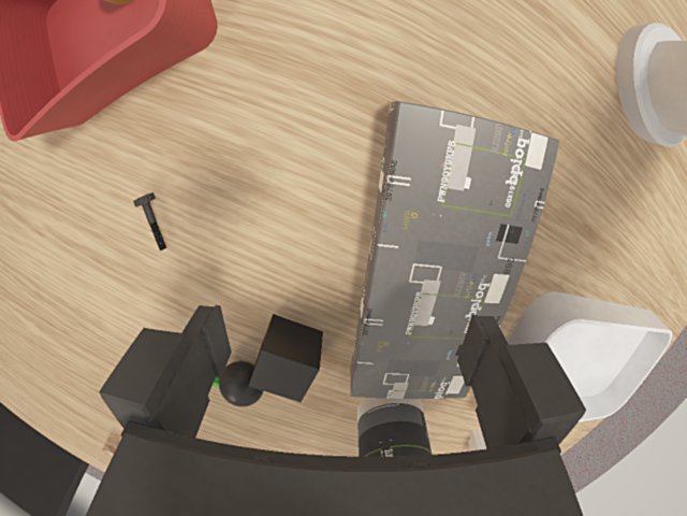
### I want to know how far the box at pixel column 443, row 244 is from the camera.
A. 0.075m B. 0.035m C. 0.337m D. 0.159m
D

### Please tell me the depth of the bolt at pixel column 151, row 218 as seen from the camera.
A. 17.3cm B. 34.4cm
A

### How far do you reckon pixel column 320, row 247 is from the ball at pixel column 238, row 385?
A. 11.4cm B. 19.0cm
A

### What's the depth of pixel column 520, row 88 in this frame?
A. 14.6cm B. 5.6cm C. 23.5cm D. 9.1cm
A

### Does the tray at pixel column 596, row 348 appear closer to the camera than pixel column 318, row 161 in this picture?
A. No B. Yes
A

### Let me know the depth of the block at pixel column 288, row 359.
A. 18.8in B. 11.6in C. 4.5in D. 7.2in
D

